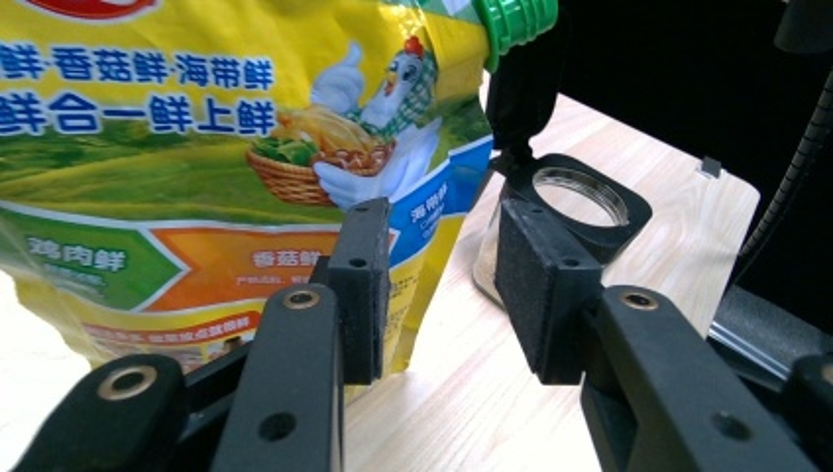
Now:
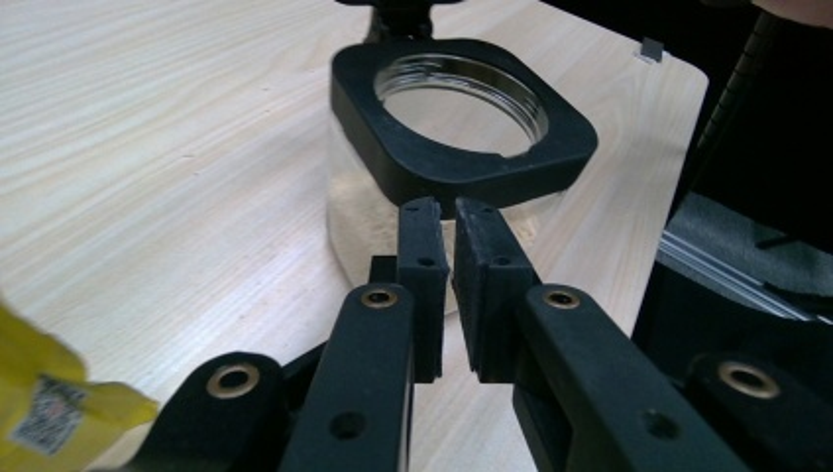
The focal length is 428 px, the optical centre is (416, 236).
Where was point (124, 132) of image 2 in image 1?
hidden
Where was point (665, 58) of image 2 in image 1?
[722, 174]
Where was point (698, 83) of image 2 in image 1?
[750, 197]
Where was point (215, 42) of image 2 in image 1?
hidden
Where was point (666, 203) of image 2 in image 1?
[721, 288]
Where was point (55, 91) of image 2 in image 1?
hidden
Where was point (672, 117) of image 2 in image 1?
[727, 223]
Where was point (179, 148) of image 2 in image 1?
hidden
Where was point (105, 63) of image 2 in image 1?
hidden
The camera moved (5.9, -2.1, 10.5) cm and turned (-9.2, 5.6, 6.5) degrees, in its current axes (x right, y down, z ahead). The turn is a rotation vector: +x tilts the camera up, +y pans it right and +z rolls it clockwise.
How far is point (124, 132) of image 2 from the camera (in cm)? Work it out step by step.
Match in image 1: hidden, so can't triangulate
Depth by eye: about 21.5 cm
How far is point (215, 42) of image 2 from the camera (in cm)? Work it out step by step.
Match in image 1: hidden, so can't triangulate
Depth by eye: about 28.6 cm
